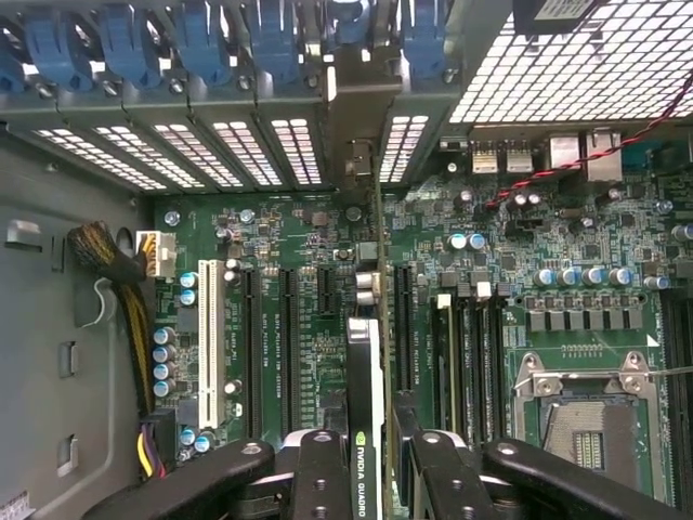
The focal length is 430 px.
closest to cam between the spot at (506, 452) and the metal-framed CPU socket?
spot at (506, 452)

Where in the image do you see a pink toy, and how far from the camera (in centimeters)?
Not in frame.

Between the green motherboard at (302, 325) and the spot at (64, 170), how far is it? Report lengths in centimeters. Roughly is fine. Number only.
13

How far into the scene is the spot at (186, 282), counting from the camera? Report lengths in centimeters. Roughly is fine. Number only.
23

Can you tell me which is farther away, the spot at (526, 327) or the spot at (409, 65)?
spot at (526, 327)

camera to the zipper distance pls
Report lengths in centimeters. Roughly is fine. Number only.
Zipper not found.

